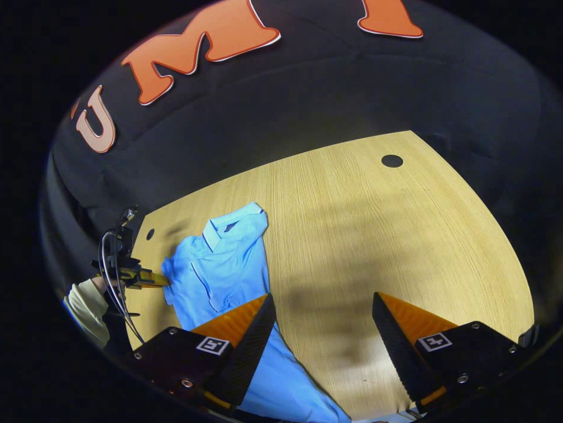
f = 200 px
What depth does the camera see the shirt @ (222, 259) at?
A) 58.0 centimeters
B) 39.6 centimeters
B
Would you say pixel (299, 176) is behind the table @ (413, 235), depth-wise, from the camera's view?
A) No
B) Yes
B
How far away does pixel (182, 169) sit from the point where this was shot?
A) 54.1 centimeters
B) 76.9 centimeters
A
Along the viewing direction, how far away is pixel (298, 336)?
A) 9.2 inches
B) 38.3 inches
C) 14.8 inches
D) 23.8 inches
A
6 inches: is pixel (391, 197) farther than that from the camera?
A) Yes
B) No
A
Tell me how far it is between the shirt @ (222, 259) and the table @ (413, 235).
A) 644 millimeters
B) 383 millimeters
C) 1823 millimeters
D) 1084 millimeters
B
